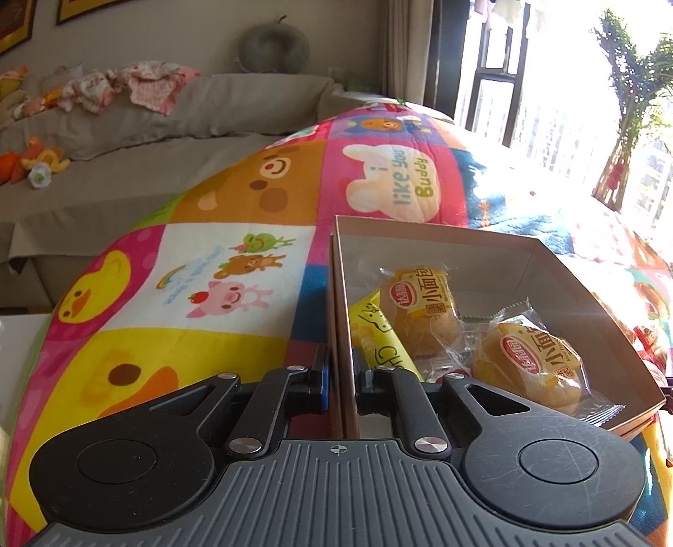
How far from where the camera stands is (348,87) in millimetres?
1199

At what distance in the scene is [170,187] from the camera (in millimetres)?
683

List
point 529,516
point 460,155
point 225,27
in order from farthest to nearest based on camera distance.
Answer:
point 225,27, point 460,155, point 529,516

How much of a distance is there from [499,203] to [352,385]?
1.340 ft

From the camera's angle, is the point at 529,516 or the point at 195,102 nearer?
the point at 529,516

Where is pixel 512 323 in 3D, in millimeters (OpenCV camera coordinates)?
(96, 25, 153)

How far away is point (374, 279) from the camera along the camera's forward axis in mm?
259

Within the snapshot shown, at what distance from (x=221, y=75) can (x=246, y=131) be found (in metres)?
0.283

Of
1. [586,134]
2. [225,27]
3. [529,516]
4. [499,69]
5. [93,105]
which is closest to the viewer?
[529,516]

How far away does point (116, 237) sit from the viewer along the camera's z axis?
0.678 metres

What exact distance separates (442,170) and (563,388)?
14.55 inches

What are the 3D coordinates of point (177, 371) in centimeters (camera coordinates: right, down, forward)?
(-10.6, 6.2, 18.3)

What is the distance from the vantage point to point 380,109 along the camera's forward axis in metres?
0.639

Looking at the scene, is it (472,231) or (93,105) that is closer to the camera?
(472,231)

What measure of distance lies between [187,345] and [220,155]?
0.829 meters

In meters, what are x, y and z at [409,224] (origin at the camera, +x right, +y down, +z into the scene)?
(0.056, -0.042, 0.242)

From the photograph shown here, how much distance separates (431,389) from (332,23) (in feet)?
5.284

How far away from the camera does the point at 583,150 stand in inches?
70.05

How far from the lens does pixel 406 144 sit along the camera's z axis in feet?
1.498

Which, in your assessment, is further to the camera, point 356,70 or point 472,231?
point 356,70

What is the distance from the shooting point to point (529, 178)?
44.7 cm

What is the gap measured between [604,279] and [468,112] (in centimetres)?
348.0

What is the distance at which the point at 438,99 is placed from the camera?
1068 millimetres
